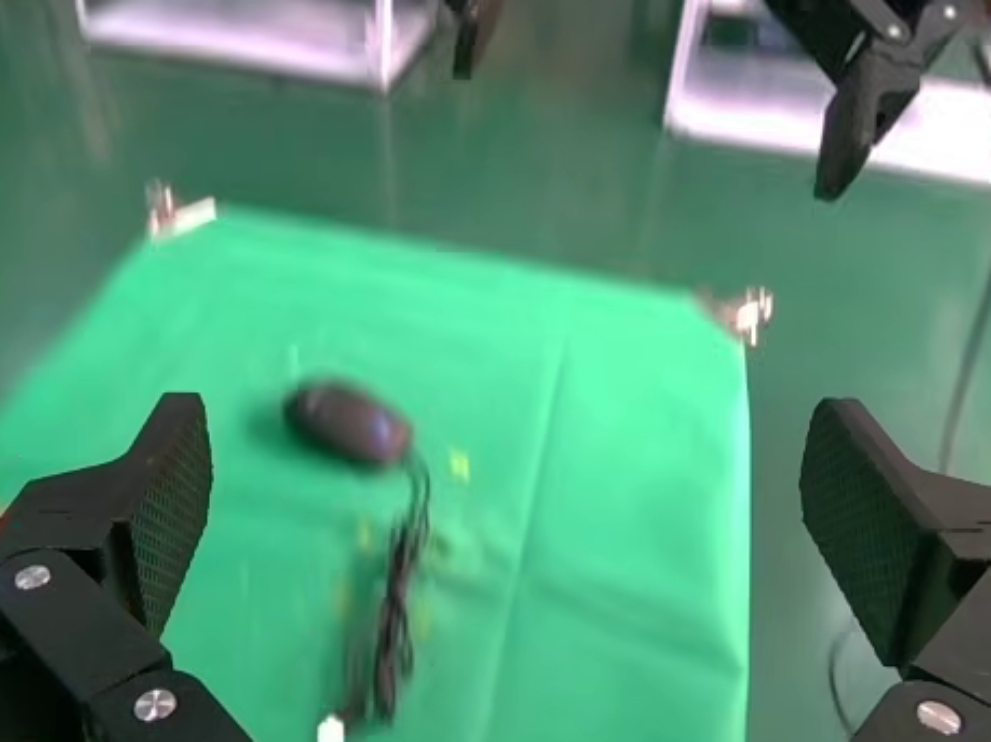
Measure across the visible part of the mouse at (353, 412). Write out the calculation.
Real size ≈ 5.8 cm
Opposite edges: (335, 456), (364, 388)
Size in the image = √((364 − 335)² + (456 − 388)²) = 74 px
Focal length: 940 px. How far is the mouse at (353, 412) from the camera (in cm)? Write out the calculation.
Depth = focal length × real size ÷ size in the image = 940 × 5.8 ÷ 74 = 73.7 cm
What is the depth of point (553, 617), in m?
0.644
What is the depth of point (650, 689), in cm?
61.0
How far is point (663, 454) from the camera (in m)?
0.761
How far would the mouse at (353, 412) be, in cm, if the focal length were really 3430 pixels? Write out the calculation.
Depth = focal length × real size ÷ size in the image = 3430 × 5.8 ÷ 74 = 268.8 cm
